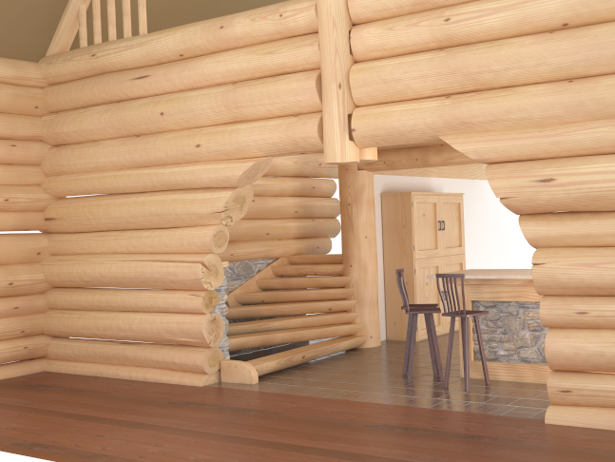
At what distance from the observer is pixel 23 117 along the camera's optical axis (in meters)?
12.1

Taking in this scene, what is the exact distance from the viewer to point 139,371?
11.2 meters

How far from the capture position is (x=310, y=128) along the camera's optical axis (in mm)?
9385

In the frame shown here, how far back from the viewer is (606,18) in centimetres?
749

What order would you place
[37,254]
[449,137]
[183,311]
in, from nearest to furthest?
[449,137] → [183,311] → [37,254]

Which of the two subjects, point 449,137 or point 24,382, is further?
point 24,382

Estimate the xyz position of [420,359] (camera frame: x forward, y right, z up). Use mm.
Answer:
(11641, 1574, -1794)

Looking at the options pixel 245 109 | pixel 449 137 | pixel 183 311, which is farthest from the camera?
pixel 183 311

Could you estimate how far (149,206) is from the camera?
1108 centimetres

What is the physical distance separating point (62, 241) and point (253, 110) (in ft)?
13.0

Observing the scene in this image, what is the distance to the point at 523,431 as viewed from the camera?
293 inches

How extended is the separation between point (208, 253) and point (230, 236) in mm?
2065

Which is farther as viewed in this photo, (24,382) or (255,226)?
(255,226)

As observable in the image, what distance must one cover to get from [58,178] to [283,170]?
3442 millimetres

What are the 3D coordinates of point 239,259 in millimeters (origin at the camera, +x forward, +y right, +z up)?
(12913, -1030, -426)

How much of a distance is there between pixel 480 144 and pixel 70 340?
689 cm

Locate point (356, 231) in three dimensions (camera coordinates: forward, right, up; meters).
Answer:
(13.06, 0.77, -0.01)

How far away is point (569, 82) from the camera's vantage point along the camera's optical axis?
7.64 meters

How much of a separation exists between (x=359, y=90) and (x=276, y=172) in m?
4.70

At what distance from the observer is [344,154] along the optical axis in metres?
9.08

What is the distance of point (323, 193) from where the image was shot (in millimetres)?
14616

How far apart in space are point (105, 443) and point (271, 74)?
452 cm
